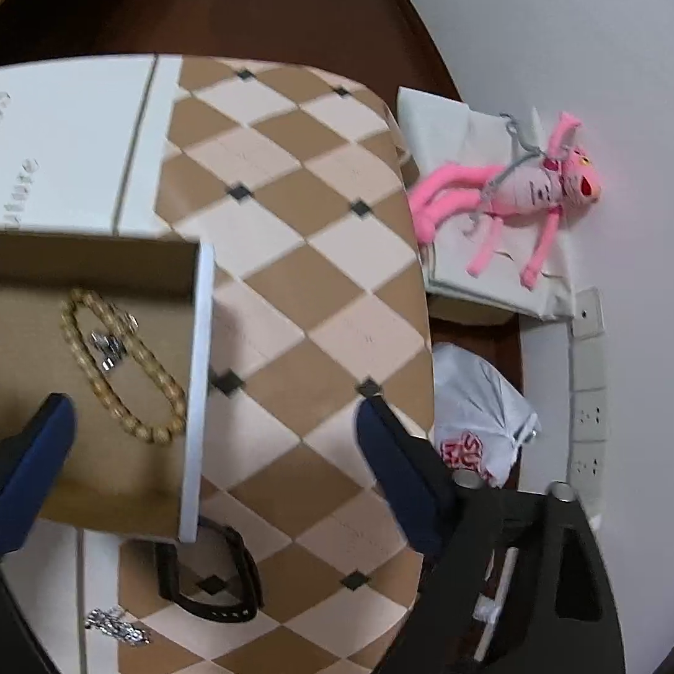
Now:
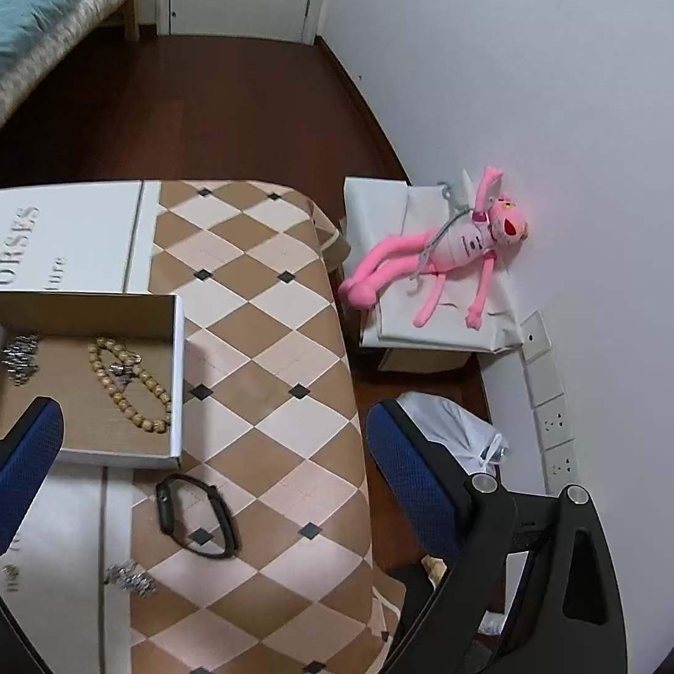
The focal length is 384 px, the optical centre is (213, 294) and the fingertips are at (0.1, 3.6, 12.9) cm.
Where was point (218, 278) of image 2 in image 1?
[262, 200]
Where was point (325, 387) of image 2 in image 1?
[402, 384]
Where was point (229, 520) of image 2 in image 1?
[251, 570]
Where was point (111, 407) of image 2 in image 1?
[91, 401]
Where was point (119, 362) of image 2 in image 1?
[104, 329]
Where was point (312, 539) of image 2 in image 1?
[354, 590]
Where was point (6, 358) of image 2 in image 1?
out of view
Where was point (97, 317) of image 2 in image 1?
[76, 253]
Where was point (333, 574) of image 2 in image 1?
[370, 630]
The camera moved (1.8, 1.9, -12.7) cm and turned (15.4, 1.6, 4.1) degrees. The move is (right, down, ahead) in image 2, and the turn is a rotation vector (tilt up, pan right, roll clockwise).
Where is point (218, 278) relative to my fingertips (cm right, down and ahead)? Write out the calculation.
Same point in image 1: (262, 200)
Lens distortion: small
Without the rotation = (262, 200) rotated by (-15.4, -1.6, -4.1) degrees = (247, 302)
Disparity in x = 247 − 218 = 29 px
Pixels from centre = 247 − 213 = 34 px
Depth = (focal length × move right − pixels from centre × move ahead) / disparity = (384 × 1.8 − 34 × (-12.7)) / 29 = (691.2 − (-431.8)) / 29 = 1123 / 29 = 38.7 cm
Right of the camera = (x − centre x) × depth / focal length = (218 − 213) × 38.7 / 384 = 0.5 cm
Down from the camera = (y − centre y) × depth / focal length = (278 − 294) × 38.7 / 384 = -1.6 cm
From the fingertips = (right, down, depth) − fingertips = (0.5, -1.6, 38.7) − (0.1, 3.6, 12.9) = (0.4, -5.2, 25.8) cm
If I closed now, would that point be between the fingertips? no
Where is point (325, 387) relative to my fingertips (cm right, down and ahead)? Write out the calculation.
Same point in image 1: (402, 384)
Lens distortion: large, but it has little effect on this depth
Without the rotation = (402, 384) rotated by (-15.4, -1.6, -4.1) degrees = (418, 485)
Disparity in y = 485 − 387 = 98 px
Pixels from centre = 485 − 294 = 191 px
Depth = (focal length × move down − pixels from centre × move ahead) / disparity = (384 × 1.9 − 191 × (-12.7)) / 98 = (729.6 − (-2425.7)) / 98 = 3155.3 / 98 = 32.2 cm
Right of the camera ≈ 9.8 cm
Down from the camera ≈ 8.2 cm
From the fingertips = (right, down, depth) − fingertips = (9.8, 8.2, 32.2) − (0.1, 3.6, 12.9) = (9.7, 4.6, 19.3) cm
If I closed now, would that point be between the fingertips? no
